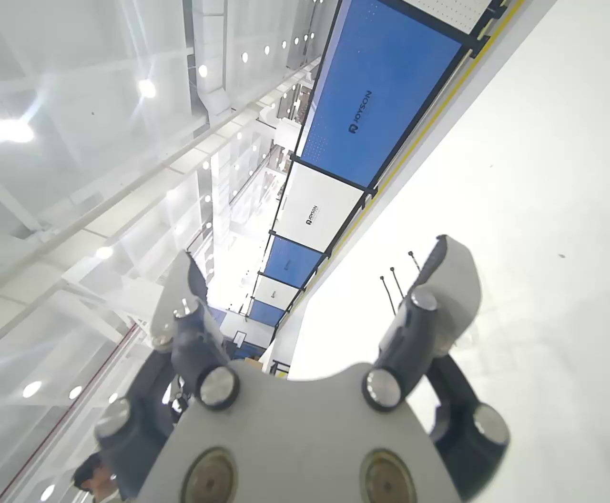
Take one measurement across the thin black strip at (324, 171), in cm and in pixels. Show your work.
True size ≈ 110.1 cm
Edges: (290, 155), (372, 193)
Size in the image = √((372 − 290)² + (193 − 155)²) = 90 px
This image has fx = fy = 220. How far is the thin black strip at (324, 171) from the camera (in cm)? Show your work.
Depth = focal length × true size / size in the image = 220 × 110.1 / 90 = 269.1 cm
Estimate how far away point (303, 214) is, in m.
3.120
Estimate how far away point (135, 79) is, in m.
5.119
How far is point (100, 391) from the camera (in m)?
6.190
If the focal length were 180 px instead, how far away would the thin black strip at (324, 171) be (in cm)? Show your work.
Depth = focal length × true size / size in the image = 180 × 110.1 / 90 = 220.2 cm
